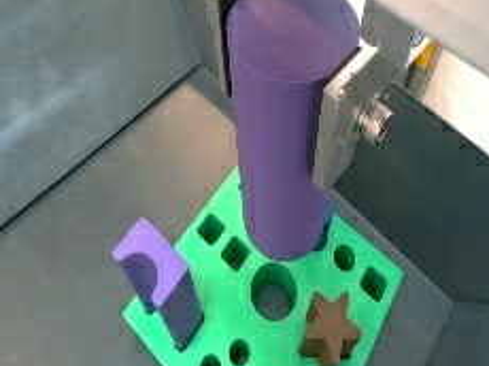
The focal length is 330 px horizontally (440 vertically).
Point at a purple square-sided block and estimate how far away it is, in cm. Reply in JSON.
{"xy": [162, 277], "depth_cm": 27.4}
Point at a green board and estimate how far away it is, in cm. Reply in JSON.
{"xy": [230, 364], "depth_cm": 34.2}
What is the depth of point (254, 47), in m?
0.118
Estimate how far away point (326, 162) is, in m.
0.125
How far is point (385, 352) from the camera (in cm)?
40.2
